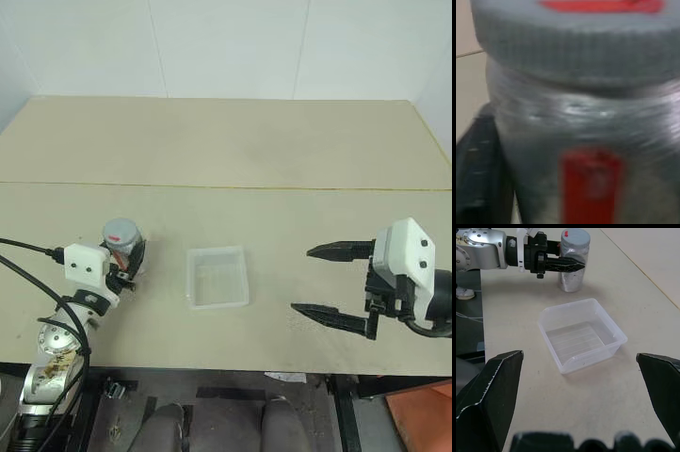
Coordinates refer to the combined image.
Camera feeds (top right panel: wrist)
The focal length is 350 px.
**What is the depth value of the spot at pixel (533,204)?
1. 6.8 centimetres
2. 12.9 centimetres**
1

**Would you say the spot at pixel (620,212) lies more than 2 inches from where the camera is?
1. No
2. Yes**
2

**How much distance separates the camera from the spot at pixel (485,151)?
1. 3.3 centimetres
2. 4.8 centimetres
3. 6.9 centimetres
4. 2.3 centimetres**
3

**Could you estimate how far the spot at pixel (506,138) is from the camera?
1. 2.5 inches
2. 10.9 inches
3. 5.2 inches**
1

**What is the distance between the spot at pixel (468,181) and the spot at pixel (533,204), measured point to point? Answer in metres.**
0.013 metres.

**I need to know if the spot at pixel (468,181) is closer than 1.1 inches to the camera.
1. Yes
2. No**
2

